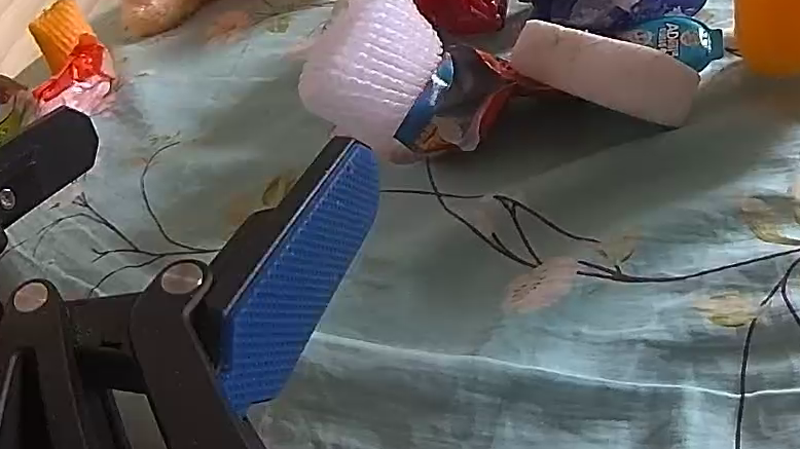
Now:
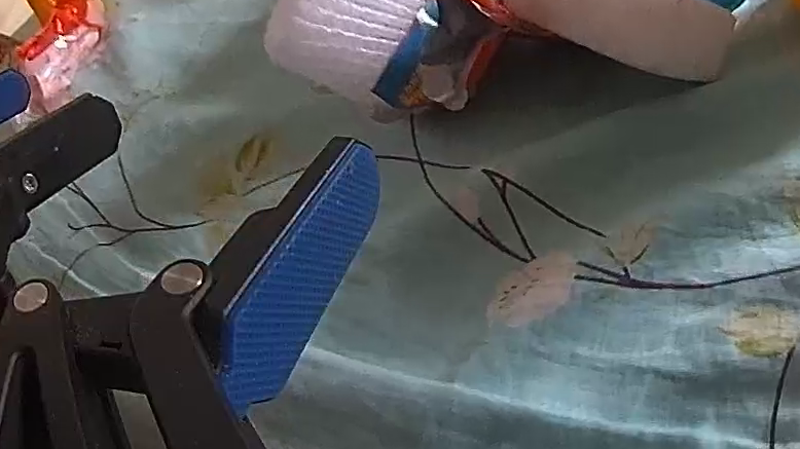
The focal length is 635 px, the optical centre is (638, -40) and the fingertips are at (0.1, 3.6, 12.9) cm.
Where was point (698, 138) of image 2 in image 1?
[670, 169]
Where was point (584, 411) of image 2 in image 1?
[587, 374]
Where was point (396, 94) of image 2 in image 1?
[414, 139]
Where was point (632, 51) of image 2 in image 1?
[617, 101]
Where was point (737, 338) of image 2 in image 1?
[709, 314]
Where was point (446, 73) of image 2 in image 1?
[456, 124]
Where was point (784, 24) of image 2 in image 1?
[740, 83]
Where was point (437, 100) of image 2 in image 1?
[453, 143]
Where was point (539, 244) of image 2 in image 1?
[543, 252]
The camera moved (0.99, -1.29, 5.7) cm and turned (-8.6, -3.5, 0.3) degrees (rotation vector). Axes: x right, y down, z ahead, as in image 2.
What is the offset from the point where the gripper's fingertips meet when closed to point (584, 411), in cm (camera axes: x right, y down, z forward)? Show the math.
Same point in image 1: (587, 374)
Lens distortion: too large to triangulate
Depth ≈ 14.0 cm
Right of the camera ≈ -1.5 cm
Down from the camera ≈ 12.3 cm
Offset = (right, down, depth) - fingertips = (-1.5, 12.3, 14.0) - (0.1, 3.6, 12.9) = (-1.6, 8.7, 1.1) cm
Would closing now pinch that exact spot? no
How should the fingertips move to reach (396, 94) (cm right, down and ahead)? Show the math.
Same point in image 1: (414, 139)
Lens distortion: large, but it mostly cancels out here
With the camera's turn undone = (414, 139) rotated by (8.6, 3.5, -0.3) degrees = (463, 38)
Disparity in x = 463 - 396 = 67 px
Pixels from centre = 463 - 638 = -175 px
Depth = (focal length · move right - pixels from centre · move ahead) / disparity = (635 · 0.99 - (-175) · 5.7) / 67 = (628.65 - (-997.5)) / 67 = 1626.15 / 67 = 24.3 cm
Right of the camera ≈ -9.9 cm
Down from the camera ≈ 5.5 cm
Offset = (right, down, depth) - fingertips = (-9.9, 5.5, 24.3) - (0.1, 3.6, 12.9) = (-10.0, 1.9, 11.4) cm
Would closing now pinch that exact spot? no
